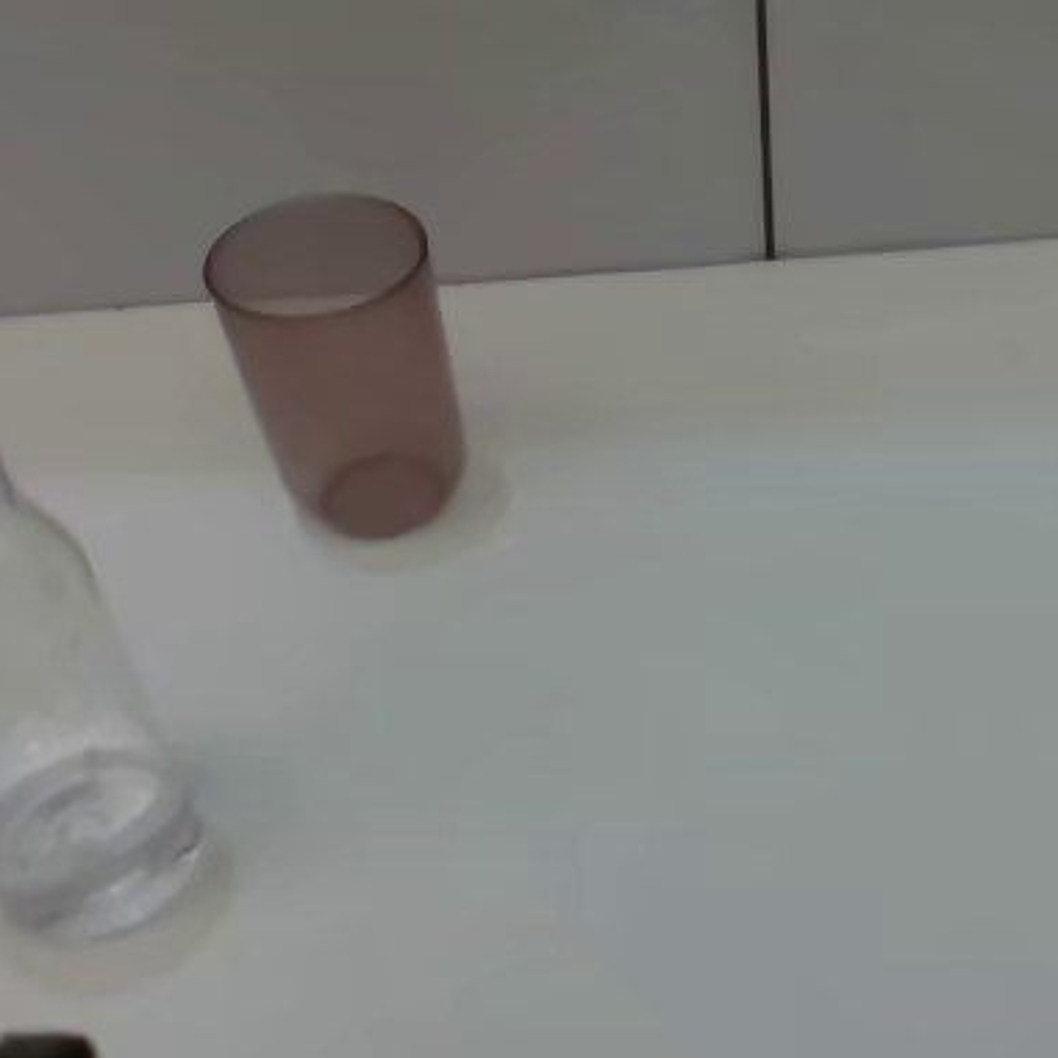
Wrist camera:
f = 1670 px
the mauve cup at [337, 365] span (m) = 0.115
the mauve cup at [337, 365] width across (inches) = 2.6
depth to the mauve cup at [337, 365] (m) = 0.532
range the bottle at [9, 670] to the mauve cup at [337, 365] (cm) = 17.3
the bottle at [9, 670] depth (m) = 0.398
